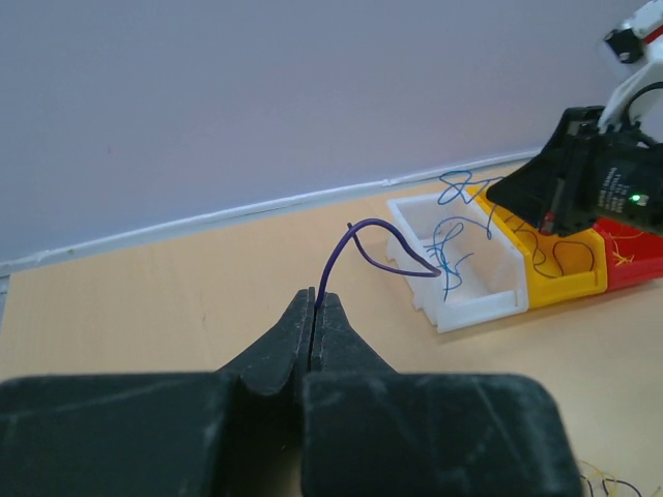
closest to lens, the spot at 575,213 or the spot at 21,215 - the spot at 575,213
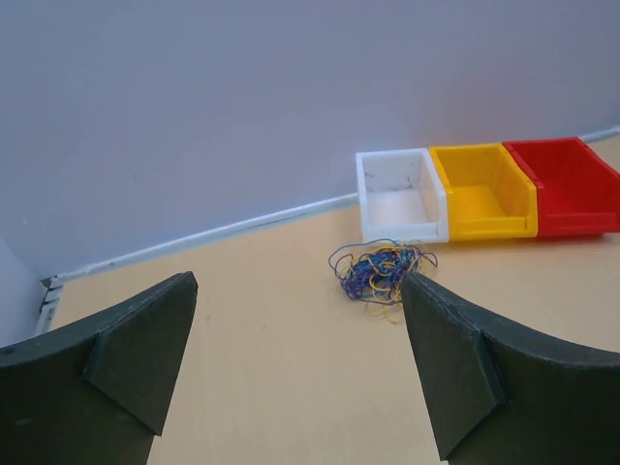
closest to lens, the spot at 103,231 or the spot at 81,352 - the spot at 81,352
